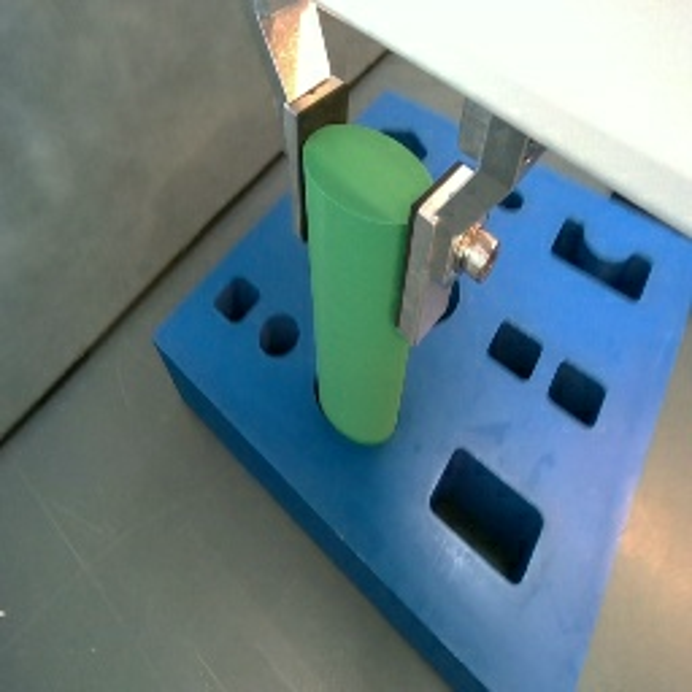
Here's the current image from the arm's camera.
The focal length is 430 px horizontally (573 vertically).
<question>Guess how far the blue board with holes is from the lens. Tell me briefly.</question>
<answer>Close to 221 mm.</answer>
